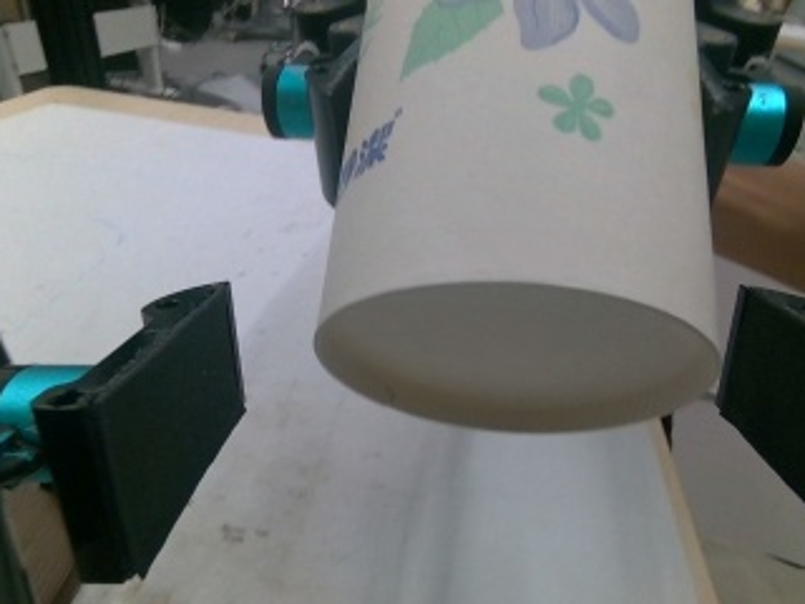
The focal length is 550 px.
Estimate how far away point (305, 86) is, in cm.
11.6
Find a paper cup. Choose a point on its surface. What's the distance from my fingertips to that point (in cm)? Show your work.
Where the fingertips would meet: at (477, 338), depth ≈ 11.4 cm
Paper cup: at (516, 318), depth ≈ 7.7 cm
Forward = object depth - fingertip depth = 7.7 - 11.4 = -3.7 cm
Right of the fingertips ≈ 0.3 cm
Down from the fingertips ≈ -0.5 cm
Distance = sqrt(forward^2 + right^2 + down^2) = sqrt((-3.7)^2 + 0.3^2 + (-0.5)^2) = 3.7 cm
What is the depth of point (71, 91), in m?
0.551
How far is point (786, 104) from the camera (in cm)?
10.6
